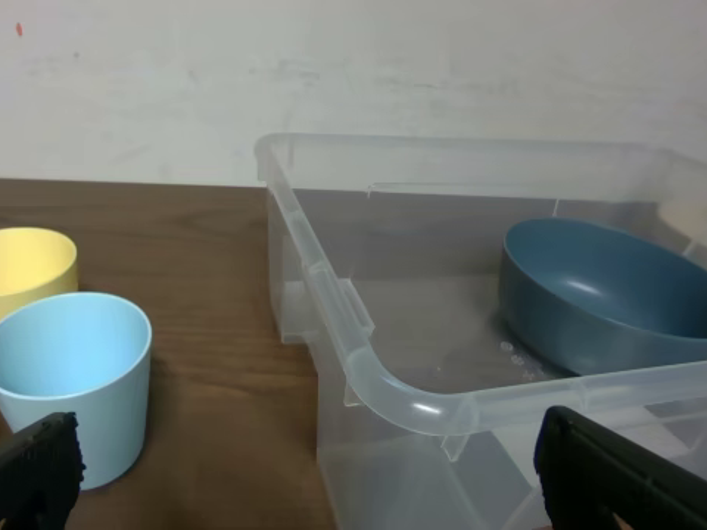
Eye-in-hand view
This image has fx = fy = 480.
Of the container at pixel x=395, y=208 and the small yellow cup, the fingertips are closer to the small yellow cup.
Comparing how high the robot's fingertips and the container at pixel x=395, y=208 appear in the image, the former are lower.
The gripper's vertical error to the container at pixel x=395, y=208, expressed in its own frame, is 6.6 cm down.
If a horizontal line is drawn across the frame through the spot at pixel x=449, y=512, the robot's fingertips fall above it.
